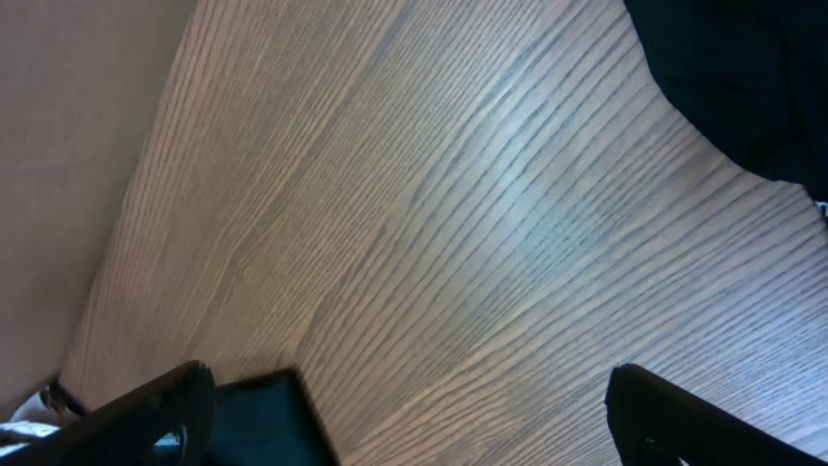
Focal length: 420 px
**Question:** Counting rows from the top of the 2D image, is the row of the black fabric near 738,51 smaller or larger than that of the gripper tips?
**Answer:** smaller

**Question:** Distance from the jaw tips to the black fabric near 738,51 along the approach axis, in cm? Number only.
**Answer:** 16.5

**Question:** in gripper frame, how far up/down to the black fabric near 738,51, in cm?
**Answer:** up by 6.7

